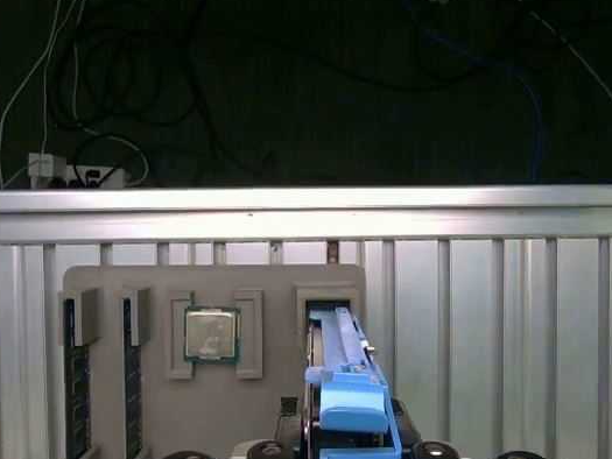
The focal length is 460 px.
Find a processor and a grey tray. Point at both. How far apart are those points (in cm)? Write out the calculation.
Processor: at (211, 334), depth ≈ 30.7 cm
Grey tray: at (213, 419), depth ≈ 32.1 cm
Gap in the image plane ≈ 6.3 cm
Depth gap = 32.1 − 30.7 = 1.4 cm
Straight-line distance = √(gap in the image plane² + depth gap²) = √(6.3² + 1.4²) = 6.5 cm
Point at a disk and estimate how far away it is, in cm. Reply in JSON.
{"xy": [337, 344], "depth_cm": 18.7}
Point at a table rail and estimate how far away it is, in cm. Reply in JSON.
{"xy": [318, 213], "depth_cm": 33.0}
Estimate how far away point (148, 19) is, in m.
1.144
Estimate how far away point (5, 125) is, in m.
1.150
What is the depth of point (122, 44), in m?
1.147
